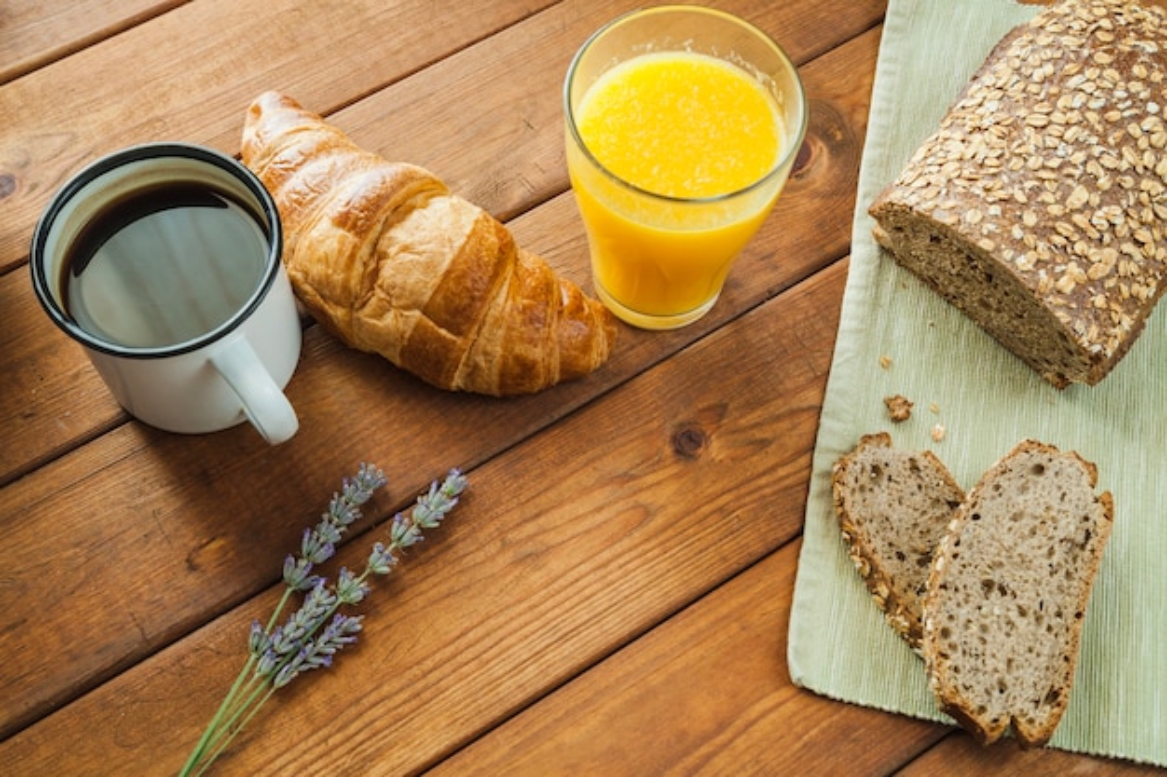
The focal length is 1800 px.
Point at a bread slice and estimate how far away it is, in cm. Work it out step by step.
Position in the image: (1016, 593)
Opposite edges: (983, 742), (1050, 448)
Size in pixels = sqrt((1050 - 983)**2 + (742 - 448)**2) = 302 px
Physical size ~ 10.7 cm
Distance from the camera = focal length * physical size / size in pixels = 1800 * 10.7 / 302 = 63.8 cm
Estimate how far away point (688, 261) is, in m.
0.639
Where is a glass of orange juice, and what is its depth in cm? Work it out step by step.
Position in the image: (675, 155)
Opposite edges: (649, 327), (698, 6)
Size in pixels = sqrt((698 - 649)**2 + (327 - 6)**2) = 325 px
Physical size ~ 11.5 cm
Distance from the camera = focal length * physical size / size in pixels = 1800 * 11.5 / 325 = 63.7 cm
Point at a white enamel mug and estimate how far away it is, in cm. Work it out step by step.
Position in the image: (191, 263)
Opposite edges: (97, 163), (269, 442)
Size in pixels = sqrt((269 - 97)**2 + (442 - 163)**2) = 328 px
Physical size ~ 11.2 cm
Distance from the camera = focal length * physical size / size in pixels = 1800 * 11.2 / 328 = 61.5 cm
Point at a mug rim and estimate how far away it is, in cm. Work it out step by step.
Position in the image: (138, 157)
Opposite edges: (32, 278), (278, 211)
Size in pixels = sqrt((278 - 32)**2 + (278 - 211)**2) = 255 px
Physical size ~ 8.6 cm
Distance from the camera = focal length * physical size / size in pixels = 1800 * 8.6 / 255 = 60.7 cm
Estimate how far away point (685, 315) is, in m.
0.685
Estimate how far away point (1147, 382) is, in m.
0.692
